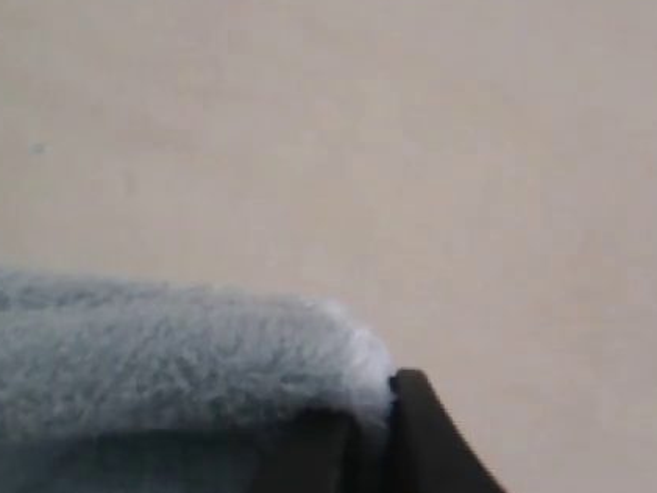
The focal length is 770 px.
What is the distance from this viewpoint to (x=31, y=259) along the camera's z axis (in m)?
0.314

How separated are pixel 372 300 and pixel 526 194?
0.326ft

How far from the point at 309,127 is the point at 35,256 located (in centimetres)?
12.9

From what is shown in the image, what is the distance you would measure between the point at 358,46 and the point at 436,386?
0.167m

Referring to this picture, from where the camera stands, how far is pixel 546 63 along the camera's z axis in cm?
39.8

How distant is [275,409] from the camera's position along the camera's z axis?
0.111 m

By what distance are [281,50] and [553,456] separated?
0.222 meters

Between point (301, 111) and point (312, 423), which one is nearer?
point (312, 423)

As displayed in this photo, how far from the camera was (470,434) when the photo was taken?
0.332m

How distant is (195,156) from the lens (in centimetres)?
33.9

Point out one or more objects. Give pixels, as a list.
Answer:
- towel (114, 350)

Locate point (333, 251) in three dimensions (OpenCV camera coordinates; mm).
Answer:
(2, 2, 342)

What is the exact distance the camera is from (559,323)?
0.360 metres

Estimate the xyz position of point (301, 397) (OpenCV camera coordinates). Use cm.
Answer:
(-0.4, 2.1, 10.9)

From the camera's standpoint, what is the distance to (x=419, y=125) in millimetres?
370

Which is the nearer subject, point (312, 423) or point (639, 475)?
point (312, 423)

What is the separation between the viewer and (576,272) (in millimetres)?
370
